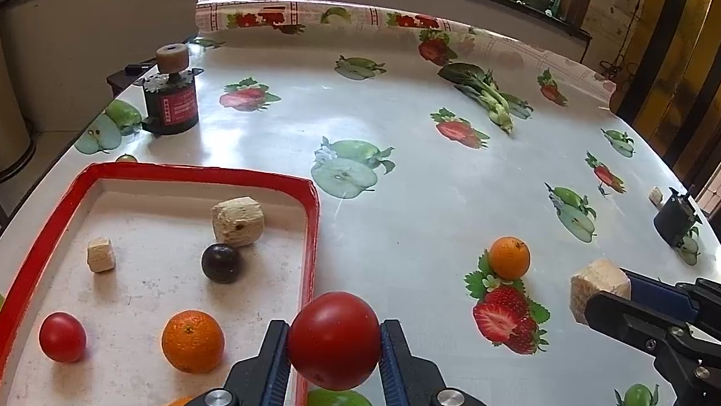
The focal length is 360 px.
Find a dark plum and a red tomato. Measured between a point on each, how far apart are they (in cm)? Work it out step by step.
Dark plum: at (222, 262), depth ≈ 22.2 cm
Red tomato: at (334, 341), depth ≈ 10.5 cm
Offset in the image plane ≈ 7.3 cm
Depth offset = 22.2 - 10.5 = 11.7 cm
Distance = √(offset in the image plane² + depth offset²) = √(7.3² + 11.7²) = 13.8 cm
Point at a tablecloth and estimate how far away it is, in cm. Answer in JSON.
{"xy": [408, 183], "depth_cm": 33.3}
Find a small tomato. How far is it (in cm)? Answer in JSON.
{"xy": [61, 336], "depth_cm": 16.3}
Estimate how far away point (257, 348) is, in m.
0.209
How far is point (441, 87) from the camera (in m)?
0.506
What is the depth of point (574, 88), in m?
0.598
